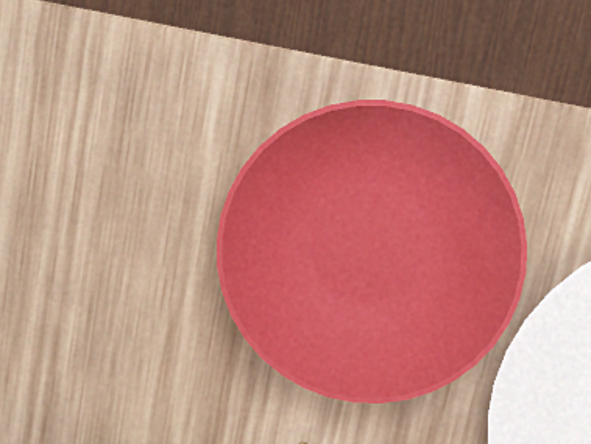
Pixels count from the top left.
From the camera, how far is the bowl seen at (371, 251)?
Its depth is about 44.5 centimetres.

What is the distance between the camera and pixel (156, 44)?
About 44.4 centimetres.

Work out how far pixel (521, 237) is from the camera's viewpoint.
39.3 centimetres or so.

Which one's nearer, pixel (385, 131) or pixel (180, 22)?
Pixel (385, 131) is in front.

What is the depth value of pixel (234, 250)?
The depth is 42.1 centimetres.

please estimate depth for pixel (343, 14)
Looks like 102.9 centimetres.

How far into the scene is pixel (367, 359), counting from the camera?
Somewhere near 43.6 centimetres.

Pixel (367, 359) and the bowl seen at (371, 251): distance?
Roughly 6.3 centimetres in a straight line.

